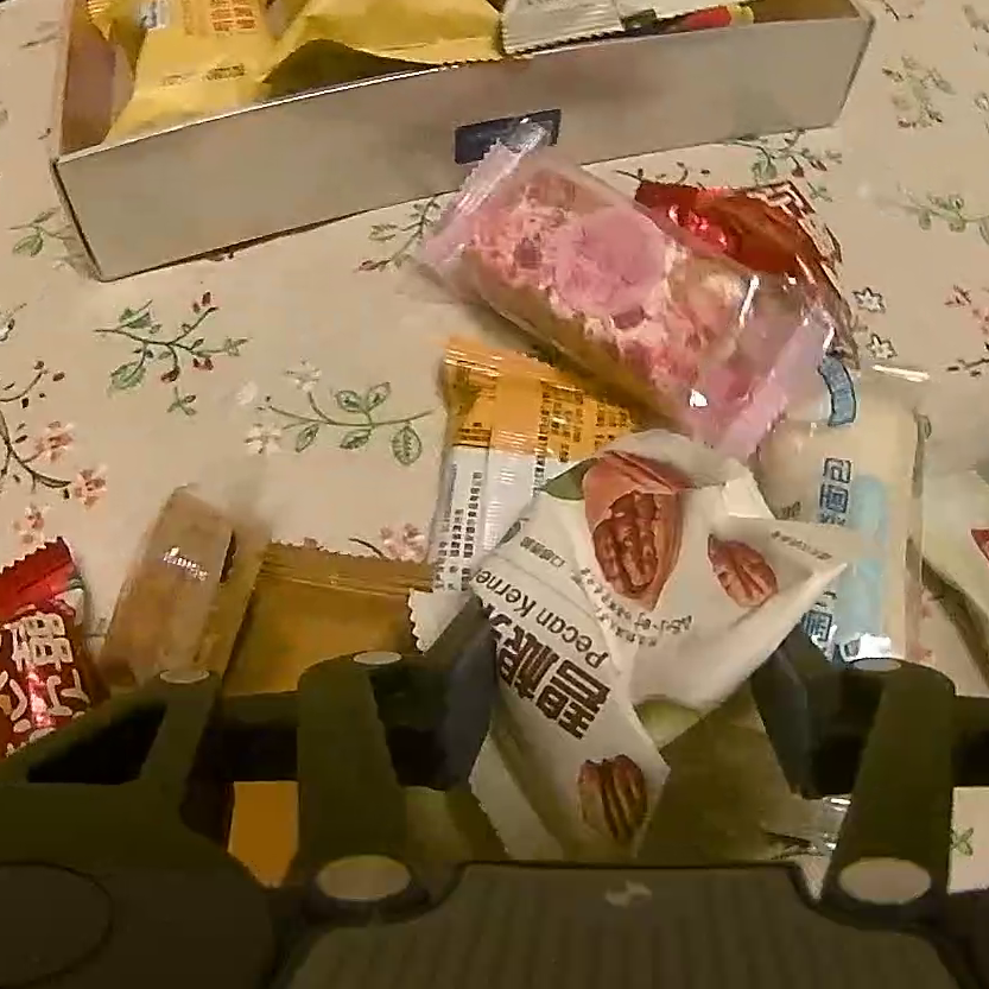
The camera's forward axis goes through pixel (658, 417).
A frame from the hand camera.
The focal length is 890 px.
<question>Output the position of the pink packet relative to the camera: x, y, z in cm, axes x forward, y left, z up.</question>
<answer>(19.7, -2.0, 1.7)</answer>
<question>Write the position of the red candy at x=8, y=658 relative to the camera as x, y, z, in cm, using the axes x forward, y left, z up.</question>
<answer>(13.7, 12.0, -4.7)</answer>
